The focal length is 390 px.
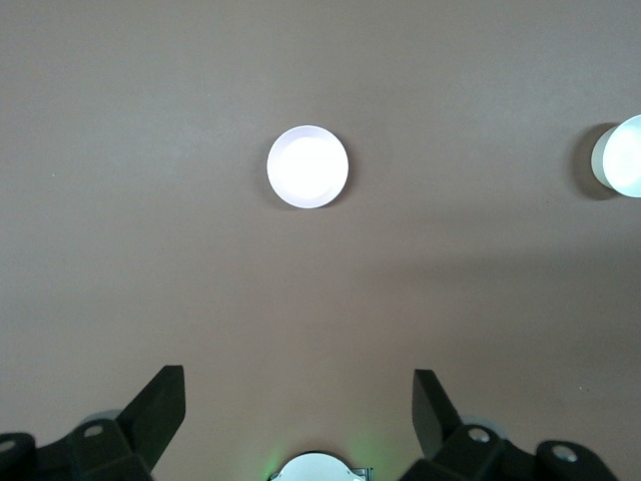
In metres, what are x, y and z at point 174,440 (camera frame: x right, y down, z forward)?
(-0.273, 0.358, 0.706)

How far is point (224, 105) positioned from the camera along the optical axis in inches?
23.50

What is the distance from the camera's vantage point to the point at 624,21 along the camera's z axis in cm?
56.5

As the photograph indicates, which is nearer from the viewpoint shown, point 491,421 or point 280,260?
point 280,260

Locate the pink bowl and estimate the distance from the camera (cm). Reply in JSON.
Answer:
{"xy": [307, 167], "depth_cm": 60.3}

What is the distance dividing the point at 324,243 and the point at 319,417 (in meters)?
0.317

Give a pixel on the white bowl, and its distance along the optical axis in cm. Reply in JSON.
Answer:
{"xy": [620, 156], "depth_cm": 57.5}

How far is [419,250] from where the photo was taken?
633 mm

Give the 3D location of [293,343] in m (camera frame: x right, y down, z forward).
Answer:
(-0.051, 0.169, 0.666)

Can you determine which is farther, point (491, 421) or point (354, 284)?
point (491, 421)

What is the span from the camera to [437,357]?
0.666 m

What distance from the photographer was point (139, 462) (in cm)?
8.6

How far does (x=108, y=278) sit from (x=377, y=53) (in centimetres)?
56.4

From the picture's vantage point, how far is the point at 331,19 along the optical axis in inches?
22.50

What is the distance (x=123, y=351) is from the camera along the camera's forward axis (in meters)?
0.674

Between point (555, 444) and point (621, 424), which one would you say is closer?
point (555, 444)

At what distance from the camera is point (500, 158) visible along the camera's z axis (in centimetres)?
60.4

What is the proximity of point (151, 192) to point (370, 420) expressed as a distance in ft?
1.773

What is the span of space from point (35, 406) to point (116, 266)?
313mm
